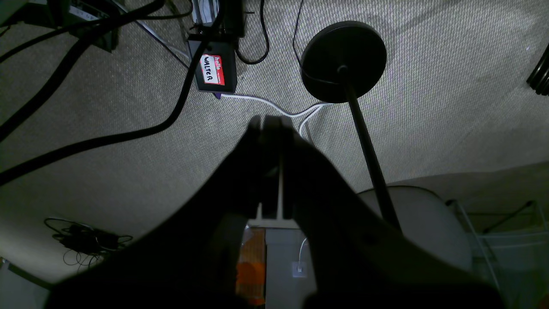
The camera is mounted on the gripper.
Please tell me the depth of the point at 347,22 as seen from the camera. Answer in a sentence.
The point at 347,22 lies at roughly 40.8 centimeters from the camera.
